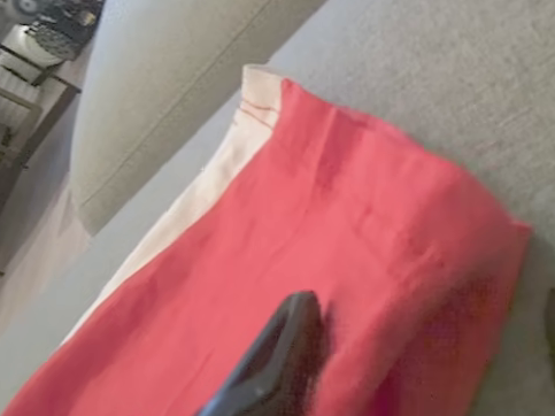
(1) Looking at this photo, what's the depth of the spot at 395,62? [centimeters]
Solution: 17.3 cm
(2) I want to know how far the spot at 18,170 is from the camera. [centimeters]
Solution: 250.0 cm
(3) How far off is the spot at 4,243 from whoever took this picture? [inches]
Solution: 98.3 in
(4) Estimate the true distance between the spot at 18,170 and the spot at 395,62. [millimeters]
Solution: 2534 mm
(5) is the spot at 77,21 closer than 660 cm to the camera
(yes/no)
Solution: yes
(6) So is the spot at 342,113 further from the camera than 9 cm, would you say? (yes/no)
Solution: yes
